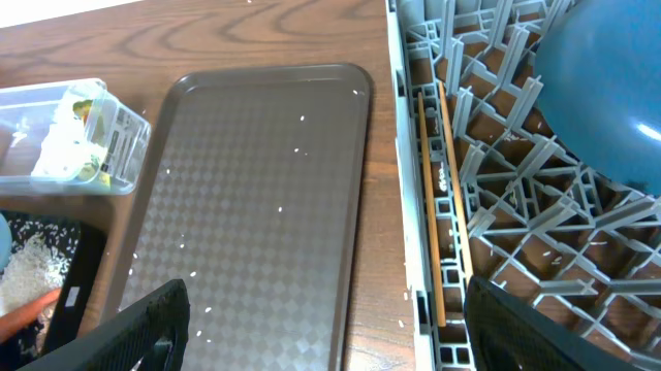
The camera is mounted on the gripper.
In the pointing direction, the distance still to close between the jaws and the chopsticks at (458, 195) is 219 mm.
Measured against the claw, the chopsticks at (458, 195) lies right.
